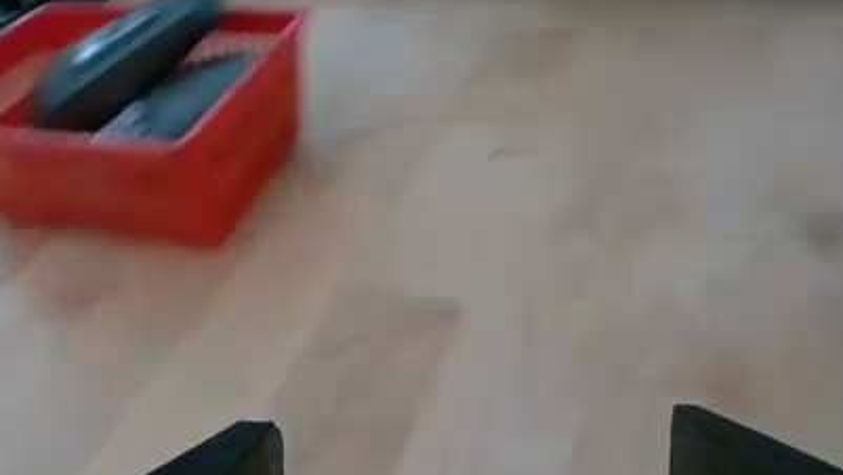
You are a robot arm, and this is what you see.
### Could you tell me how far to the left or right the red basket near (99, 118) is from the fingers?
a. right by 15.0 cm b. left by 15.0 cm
b. left by 15.0 cm

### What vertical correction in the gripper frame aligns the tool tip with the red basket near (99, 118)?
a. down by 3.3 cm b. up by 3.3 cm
b. up by 3.3 cm

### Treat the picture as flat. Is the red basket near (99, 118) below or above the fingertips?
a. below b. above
b. above

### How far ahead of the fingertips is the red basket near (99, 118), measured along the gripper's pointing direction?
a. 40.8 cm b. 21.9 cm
b. 21.9 cm

